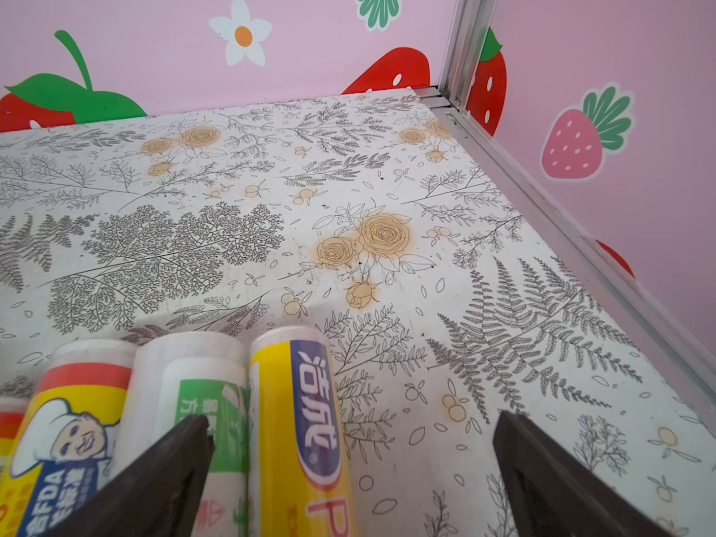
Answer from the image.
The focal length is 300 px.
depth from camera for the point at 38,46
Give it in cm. 28.6 centimetres
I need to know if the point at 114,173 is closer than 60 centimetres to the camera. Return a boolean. true
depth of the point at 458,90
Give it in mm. 423 millimetres
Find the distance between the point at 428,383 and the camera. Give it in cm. 17.2 centimetres
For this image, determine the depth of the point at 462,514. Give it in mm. 137 millimetres
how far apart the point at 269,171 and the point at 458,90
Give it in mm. 303 millimetres
